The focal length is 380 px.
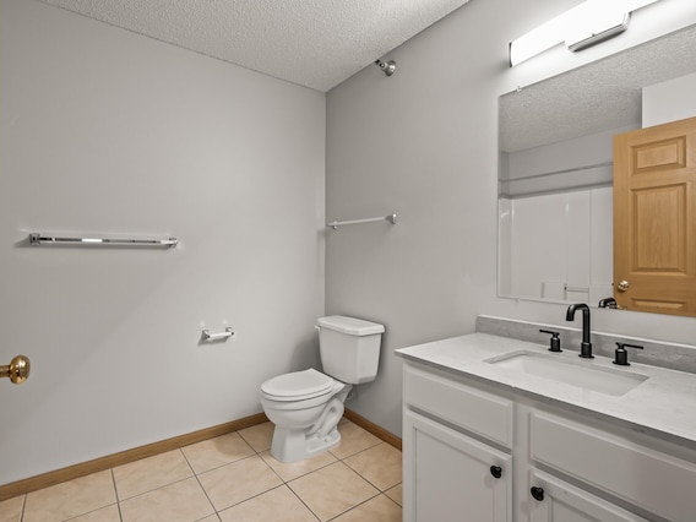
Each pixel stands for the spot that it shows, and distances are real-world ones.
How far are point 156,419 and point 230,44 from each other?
228cm

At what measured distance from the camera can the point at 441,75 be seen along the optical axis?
2.04 metres

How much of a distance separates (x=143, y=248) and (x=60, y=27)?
46.8 inches

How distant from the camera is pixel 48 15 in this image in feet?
6.24

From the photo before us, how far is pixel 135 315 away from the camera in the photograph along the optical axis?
2162 millimetres

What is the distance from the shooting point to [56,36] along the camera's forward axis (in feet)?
6.32

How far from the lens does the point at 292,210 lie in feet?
9.08

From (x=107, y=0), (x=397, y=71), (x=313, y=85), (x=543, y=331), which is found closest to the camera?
(x=543, y=331)

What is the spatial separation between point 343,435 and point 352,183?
1689mm

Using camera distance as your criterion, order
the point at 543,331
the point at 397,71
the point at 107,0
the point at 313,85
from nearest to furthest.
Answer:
1. the point at 543,331
2. the point at 107,0
3. the point at 397,71
4. the point at 313,85

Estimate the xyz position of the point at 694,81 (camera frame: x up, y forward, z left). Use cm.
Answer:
(58, 125, -112)

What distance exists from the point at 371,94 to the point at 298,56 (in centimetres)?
52

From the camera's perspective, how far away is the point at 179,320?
2301 mm

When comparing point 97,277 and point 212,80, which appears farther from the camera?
point 212,80

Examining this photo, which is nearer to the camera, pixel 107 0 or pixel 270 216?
pixel 107 0

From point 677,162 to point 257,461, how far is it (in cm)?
233

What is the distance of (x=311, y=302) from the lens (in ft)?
9.45

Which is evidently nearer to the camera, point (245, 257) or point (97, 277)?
point (97, 277)

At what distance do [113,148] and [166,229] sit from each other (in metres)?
0.51

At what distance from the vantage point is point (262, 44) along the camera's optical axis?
2.27 metres

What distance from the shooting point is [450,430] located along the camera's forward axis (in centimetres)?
132

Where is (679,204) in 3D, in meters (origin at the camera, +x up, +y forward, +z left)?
(0.18, 1.24, -1.07)

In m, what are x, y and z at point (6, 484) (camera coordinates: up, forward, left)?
(-1.08, 1.81, 1.64)
